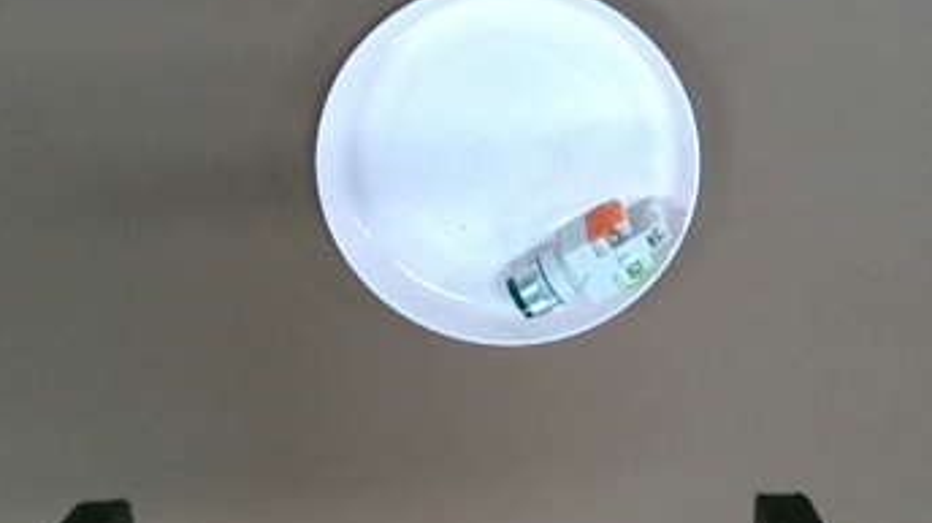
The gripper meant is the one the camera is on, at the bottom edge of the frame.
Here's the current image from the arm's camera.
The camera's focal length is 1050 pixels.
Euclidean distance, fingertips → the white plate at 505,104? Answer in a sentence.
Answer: The distance separating the white plate at 505,104 from the fingertips is 352 millimetres.
